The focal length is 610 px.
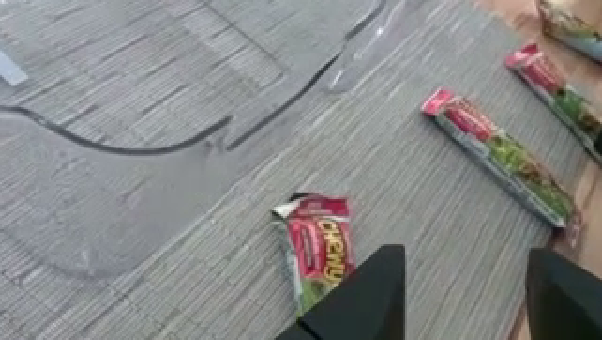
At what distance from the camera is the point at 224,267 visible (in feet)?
0.953

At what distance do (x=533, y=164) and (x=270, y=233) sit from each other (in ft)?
0.602

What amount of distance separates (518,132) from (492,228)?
0.324 feet

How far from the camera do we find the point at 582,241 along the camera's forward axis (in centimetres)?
38.2

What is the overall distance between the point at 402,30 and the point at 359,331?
39.7cm

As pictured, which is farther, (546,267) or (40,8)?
(40,8)

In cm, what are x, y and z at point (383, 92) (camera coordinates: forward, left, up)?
(39.7, -5.5, 5.1)

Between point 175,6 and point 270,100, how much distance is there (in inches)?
3.19

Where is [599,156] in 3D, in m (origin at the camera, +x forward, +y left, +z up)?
(0.436, -0.229, 0.010)

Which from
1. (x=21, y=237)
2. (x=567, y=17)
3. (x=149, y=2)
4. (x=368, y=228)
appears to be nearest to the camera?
(x=21, y=237)

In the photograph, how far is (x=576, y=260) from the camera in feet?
1.211

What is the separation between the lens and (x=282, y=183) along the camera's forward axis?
329 millimetres

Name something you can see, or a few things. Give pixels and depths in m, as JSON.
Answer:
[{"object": "red bar", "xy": [317, 243], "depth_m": 0.305}]

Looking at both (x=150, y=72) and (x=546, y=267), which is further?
(x=150, y=72)

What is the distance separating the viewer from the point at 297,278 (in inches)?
11.64

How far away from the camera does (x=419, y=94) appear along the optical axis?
0.410 m

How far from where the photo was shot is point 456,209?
1.182 ft

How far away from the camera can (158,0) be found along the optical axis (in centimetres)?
37.6
